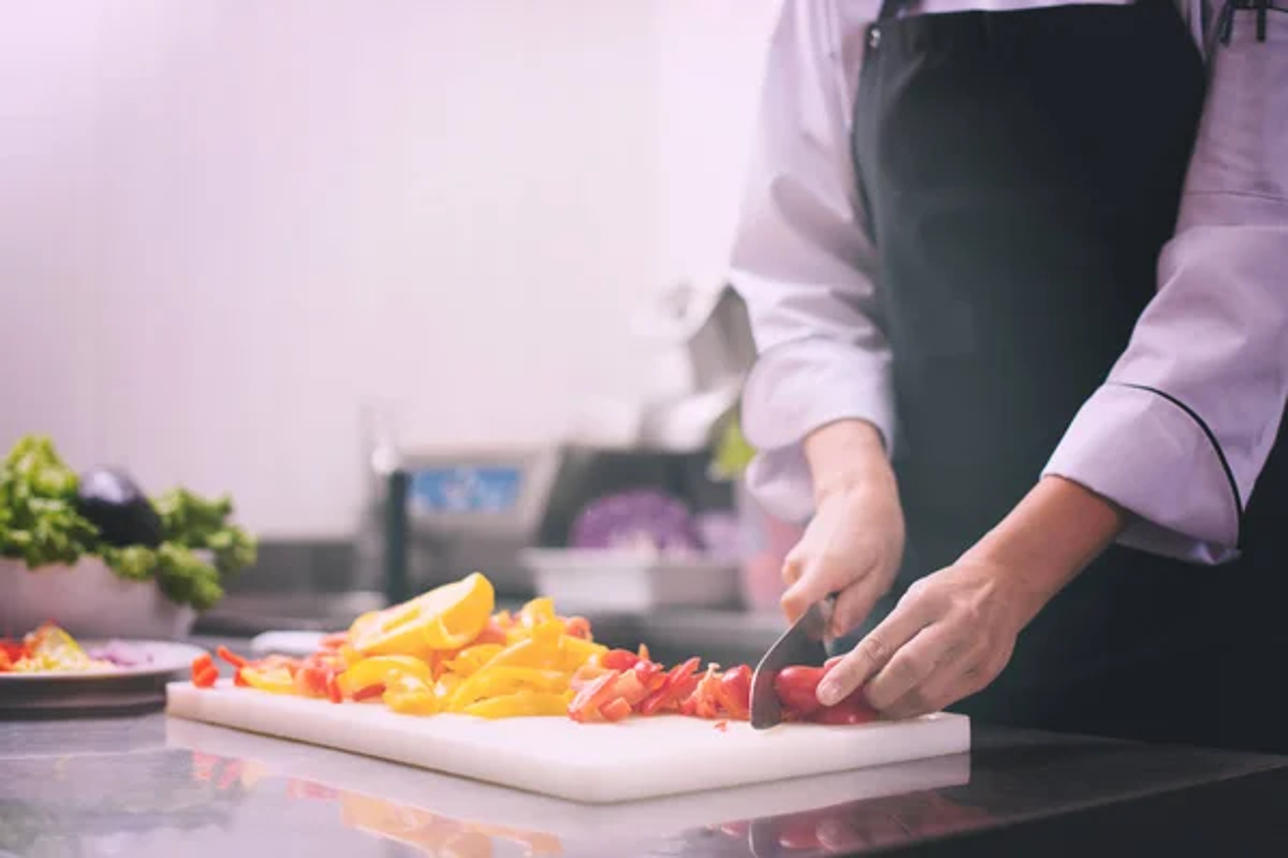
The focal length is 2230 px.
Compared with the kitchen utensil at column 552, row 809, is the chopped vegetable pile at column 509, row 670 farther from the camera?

yes

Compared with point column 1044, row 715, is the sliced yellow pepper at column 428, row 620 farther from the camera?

no

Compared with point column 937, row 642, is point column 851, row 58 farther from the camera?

yes

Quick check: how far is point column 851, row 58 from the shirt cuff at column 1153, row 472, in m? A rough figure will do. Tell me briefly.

0.4 metres

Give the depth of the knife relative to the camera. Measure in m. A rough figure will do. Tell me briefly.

The camera is 1.3 metres from the knife.

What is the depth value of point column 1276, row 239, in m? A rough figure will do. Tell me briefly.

1.4 metres.

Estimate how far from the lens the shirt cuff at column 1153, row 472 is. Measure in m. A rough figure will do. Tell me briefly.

Depth: 1.3 metres.

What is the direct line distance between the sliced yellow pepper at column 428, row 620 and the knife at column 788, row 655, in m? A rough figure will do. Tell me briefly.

Around 0.2 metres.

